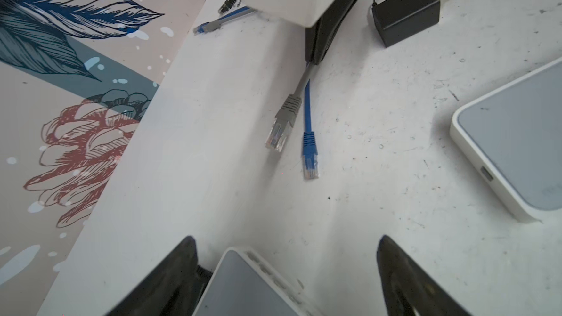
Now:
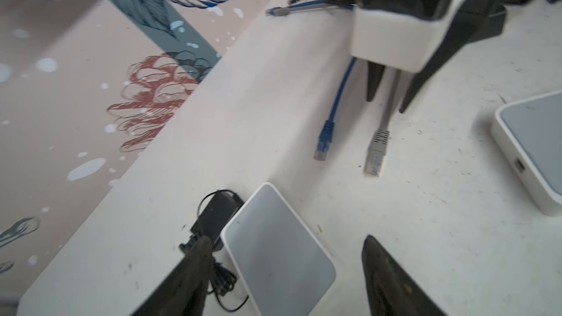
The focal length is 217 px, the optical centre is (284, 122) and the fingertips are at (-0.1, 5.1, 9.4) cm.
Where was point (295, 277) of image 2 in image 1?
out of view
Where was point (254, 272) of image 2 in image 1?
out of view
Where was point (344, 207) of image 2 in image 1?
[321, 252]
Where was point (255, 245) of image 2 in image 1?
out of view
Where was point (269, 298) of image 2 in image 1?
out of view
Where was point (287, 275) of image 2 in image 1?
out of view
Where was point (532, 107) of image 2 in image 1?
[486, 107]
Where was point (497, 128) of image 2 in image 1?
[457, 134]
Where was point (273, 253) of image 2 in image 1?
out of view
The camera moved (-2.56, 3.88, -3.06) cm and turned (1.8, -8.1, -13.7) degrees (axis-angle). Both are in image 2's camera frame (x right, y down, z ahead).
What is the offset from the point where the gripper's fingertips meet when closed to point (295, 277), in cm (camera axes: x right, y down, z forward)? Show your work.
Match in image 1: out of view, so can't triangulate
Depth ≈ 16.8 cm
Right of the camera ≈ 0.9 cm
Down from the camera ≈ 11.3 cm
Offset = (right, down, depth) - fingertips = (0.9, 11.3, 16.8) - (-0.1, 5.1, 9.4) = (1.0, 6.2, 7.4) cm
Between the fingers? no
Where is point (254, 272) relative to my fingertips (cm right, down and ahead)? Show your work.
Match in image 1: out of view, so can't triangulate
Depth ≈ 18.3 cm
Right of the camera ≈ -2.5 cm
Down from the camera ≈ 11.9 cm
Offset = (right, down, depth) - fingertips = (-2.5, 11.9, 18.3) - (-0.1, 5.1, 9.4) = (-2.4, 6.8, 8.9) cm
Between the fingers? no
